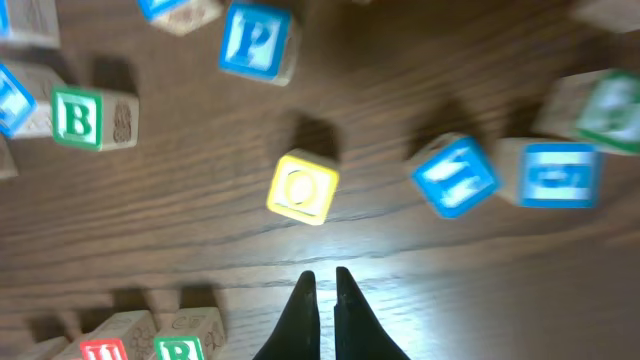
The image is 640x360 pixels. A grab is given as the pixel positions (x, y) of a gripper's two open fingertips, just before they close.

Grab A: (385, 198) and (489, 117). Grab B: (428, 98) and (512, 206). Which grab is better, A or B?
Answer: A

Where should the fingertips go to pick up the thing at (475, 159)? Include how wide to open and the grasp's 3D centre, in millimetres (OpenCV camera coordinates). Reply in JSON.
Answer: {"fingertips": [[401, 199], [488, 139]], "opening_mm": 55, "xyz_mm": [69, -4, 176]}

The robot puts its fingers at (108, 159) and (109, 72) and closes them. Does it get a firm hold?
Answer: Yes

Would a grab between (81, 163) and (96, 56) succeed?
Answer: Yes

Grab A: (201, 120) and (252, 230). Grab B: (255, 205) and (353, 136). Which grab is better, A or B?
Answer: B

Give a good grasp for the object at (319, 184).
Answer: [[265, 167], [353, 196]]

